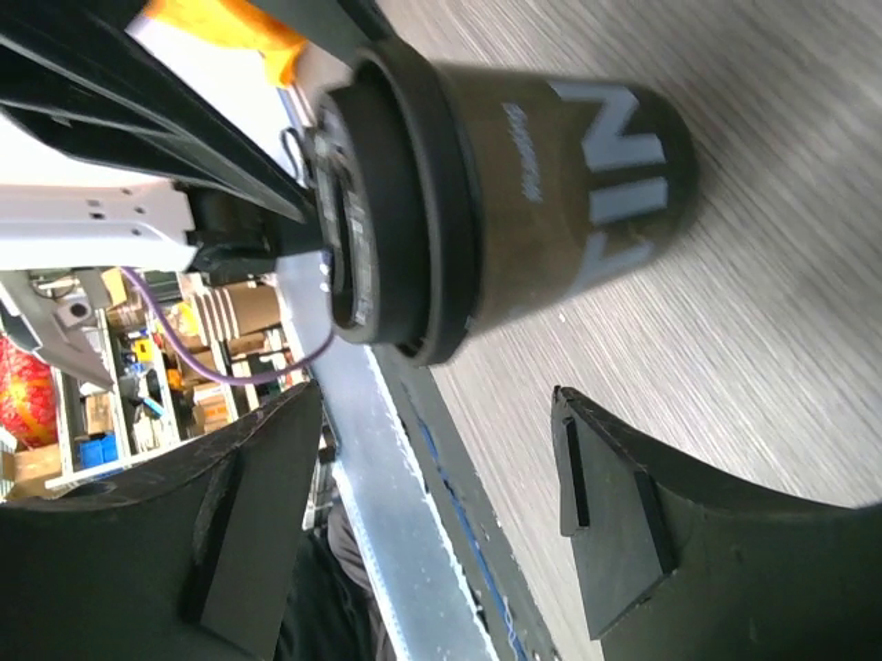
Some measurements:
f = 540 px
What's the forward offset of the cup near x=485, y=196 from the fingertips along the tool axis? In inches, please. around 0.9 in
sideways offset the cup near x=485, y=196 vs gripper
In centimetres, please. right: 1.3 cm
